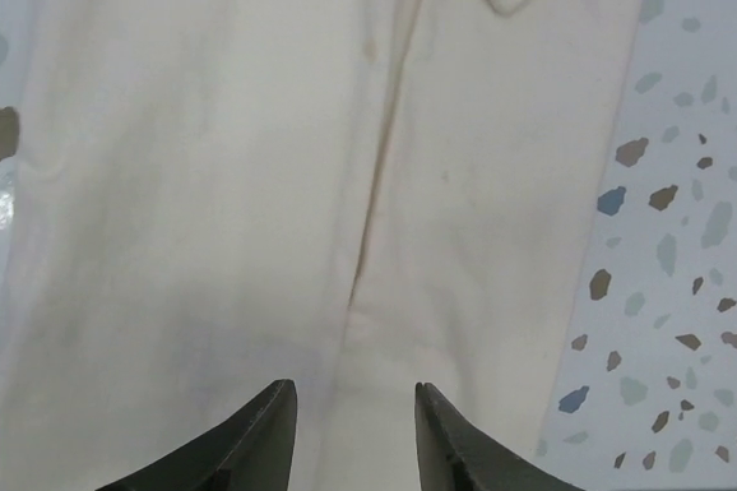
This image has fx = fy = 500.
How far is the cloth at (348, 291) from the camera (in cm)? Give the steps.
True size: about 23.9 cm
Opposite edges: (13, 248), (567, 320)
Apparent size = sqrt((567 - 13)^2 + (320 - 248)^2) = 559 px
Distance = focal length * true size / apparent size = 500 * 23.9 / 559 = 21.4 cm
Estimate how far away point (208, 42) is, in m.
0.188
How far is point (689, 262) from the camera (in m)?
0.265
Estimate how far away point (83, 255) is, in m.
0.186
